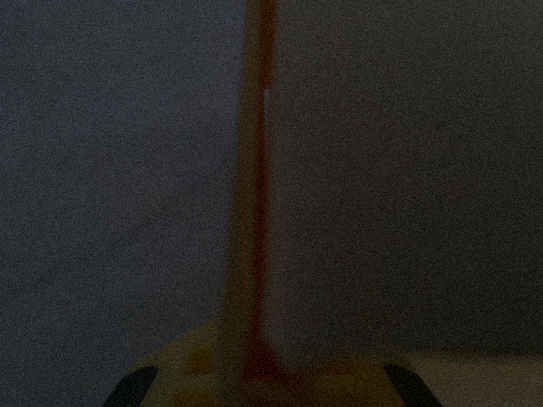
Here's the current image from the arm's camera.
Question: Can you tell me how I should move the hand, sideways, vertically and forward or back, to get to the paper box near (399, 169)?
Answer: 3.3 centimeters to the right; 4.3 centimeters up; 1.2 centimeters forward

